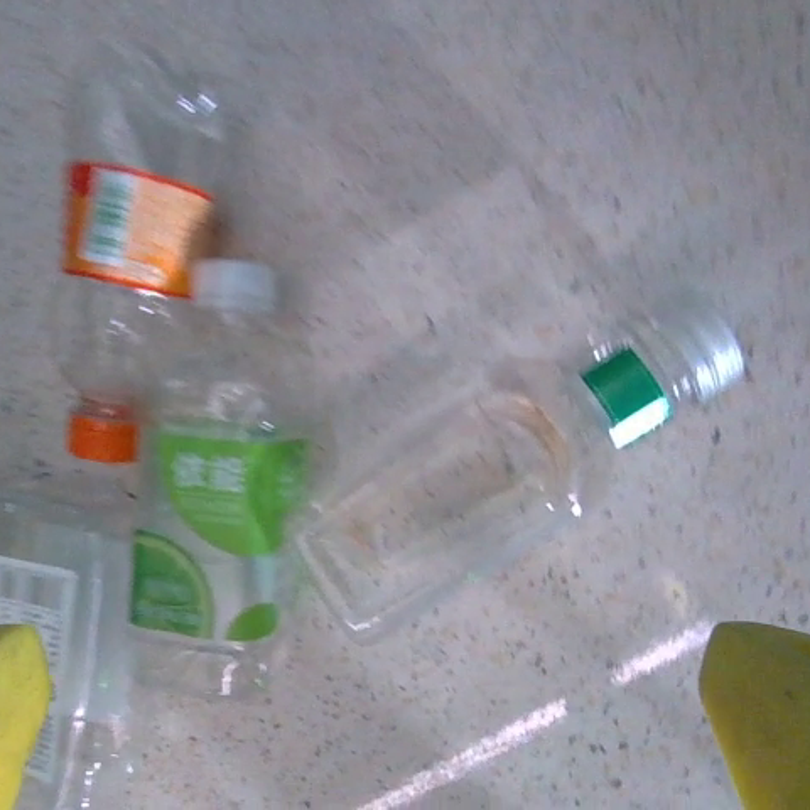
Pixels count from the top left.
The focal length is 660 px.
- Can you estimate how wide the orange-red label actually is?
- about 5.2 centimetres
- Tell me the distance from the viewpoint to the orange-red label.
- about 23.5 centimetres
